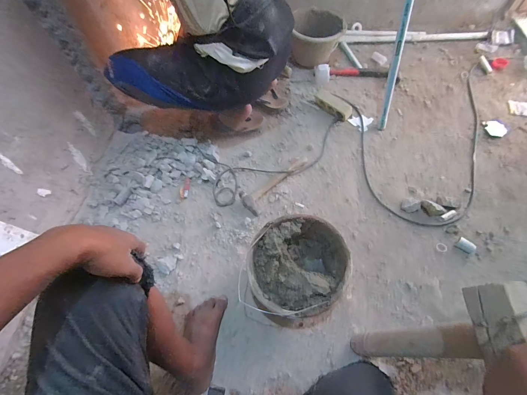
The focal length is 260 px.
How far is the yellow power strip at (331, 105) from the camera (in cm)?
104.0
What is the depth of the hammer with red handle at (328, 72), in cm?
111.0
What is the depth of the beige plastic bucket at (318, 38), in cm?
118.1
